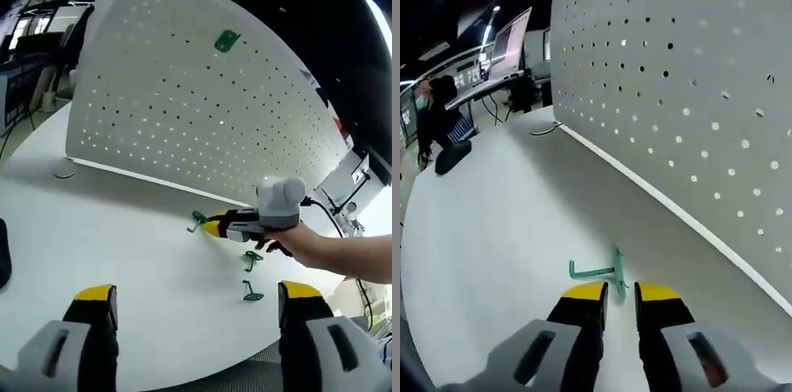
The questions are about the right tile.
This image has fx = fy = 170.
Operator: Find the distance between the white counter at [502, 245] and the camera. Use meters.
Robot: 0.148 meters
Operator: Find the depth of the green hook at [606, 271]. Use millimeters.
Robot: 128 millimeters
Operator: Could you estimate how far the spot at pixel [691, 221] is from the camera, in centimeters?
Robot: 15.4 centimeters
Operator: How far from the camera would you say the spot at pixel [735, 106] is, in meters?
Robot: 0.073 meters
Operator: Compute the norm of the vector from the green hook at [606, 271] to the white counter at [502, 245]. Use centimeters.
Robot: 10.3 centimeters
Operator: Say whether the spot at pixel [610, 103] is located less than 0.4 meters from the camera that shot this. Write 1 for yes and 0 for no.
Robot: 1
